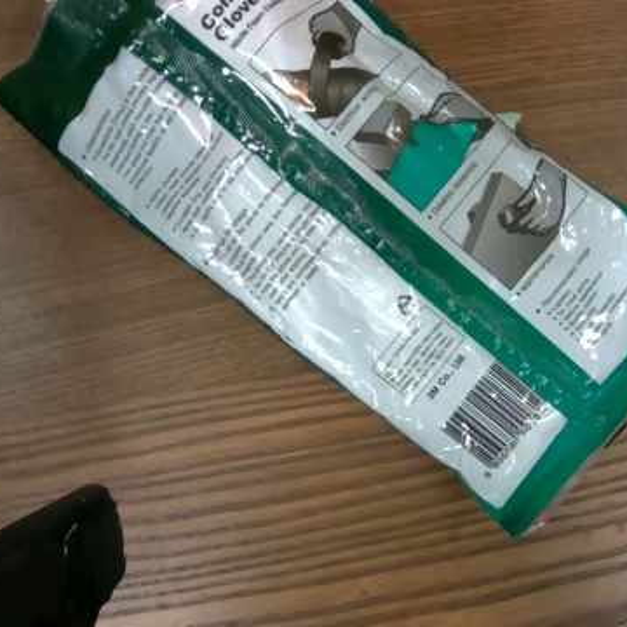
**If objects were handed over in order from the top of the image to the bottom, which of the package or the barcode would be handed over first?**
The package

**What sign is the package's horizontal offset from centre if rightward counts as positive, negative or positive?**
Positive

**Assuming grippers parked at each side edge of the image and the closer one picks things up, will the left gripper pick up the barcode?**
No

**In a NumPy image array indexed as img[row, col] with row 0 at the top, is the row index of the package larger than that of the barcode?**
No

